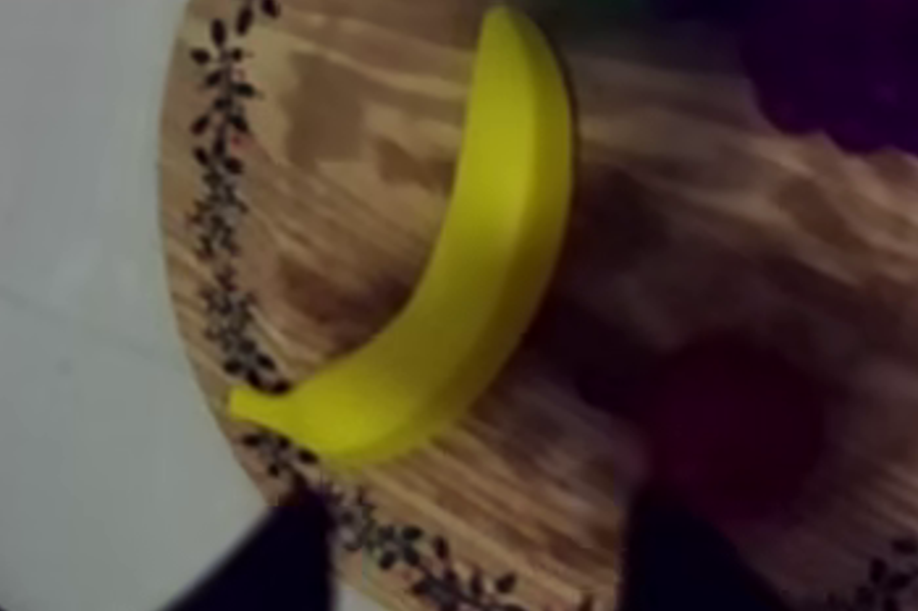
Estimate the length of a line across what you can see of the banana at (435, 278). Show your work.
Real size ≈ 12.5 cm
Edges: (317, 454), (565, 87)
Apparent size = √((565 - 317)² + (454 - 87)²) = 443 px
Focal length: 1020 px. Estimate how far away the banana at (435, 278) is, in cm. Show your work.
Depth = focal length × real size / apparent size = 1020 × 12.5 / 443 = 28.8 cm
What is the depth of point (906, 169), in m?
0.26
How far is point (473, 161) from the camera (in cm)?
26.3
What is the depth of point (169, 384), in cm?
34.3
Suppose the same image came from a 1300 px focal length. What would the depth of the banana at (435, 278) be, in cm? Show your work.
Depth = focal length × real size / apparent size = 1300 × 12.5 / 443 = 36.7 cm
